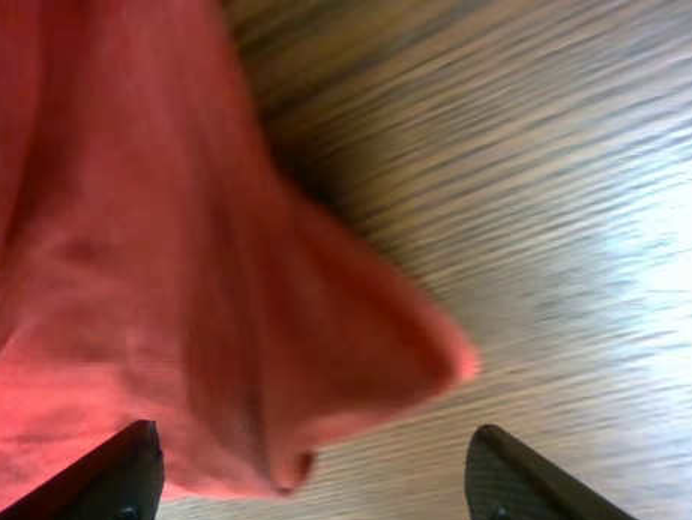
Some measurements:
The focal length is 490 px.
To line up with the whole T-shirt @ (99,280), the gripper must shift left.
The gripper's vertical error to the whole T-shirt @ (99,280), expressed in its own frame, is 27 mm up.
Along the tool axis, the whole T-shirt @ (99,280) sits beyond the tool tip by 19 mm.
